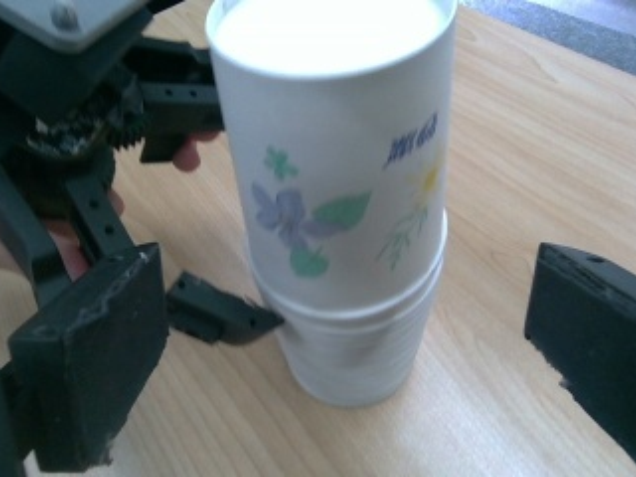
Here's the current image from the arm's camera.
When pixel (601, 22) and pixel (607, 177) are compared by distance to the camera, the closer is pixel (607, 177).
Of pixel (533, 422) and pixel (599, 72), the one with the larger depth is pixel (599, 72).
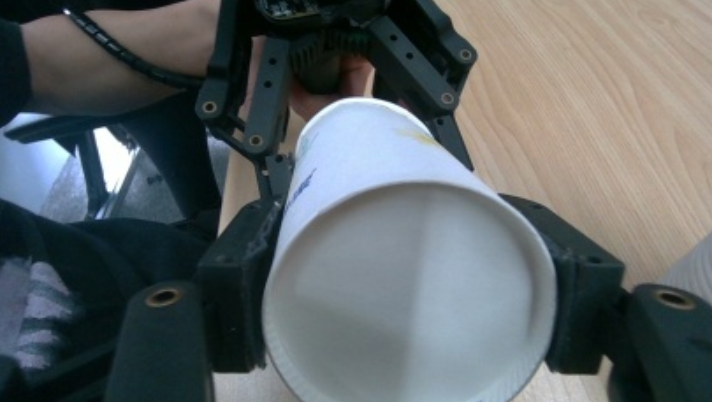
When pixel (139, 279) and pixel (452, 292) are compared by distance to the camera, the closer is pixel (452, 292).
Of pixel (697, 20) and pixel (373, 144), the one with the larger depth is pixel (697, 20).
